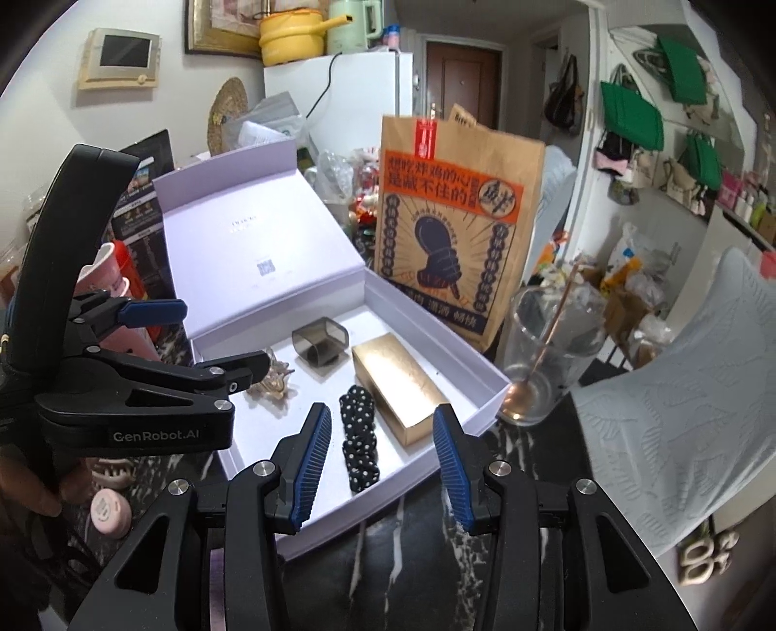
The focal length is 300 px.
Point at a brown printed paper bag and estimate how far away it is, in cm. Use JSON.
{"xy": [459, 191], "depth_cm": 24.1}
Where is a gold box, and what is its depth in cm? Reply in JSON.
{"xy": [408, 397], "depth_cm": 24.0}
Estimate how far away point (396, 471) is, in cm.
17.6
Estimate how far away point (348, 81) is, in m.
0.71
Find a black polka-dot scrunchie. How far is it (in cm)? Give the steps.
Pixel: (357, 406)
Opposite edges: (344, 440), (375, 437)
Size in pixels = √((375 - 344)² + (440 - 437)²) = 31 px
True size ≈ 2.5 cm
Distance = focal length · true size / size in pixels = 300 · 2.5 / 31 = 24.2 cm
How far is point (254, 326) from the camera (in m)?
0.31
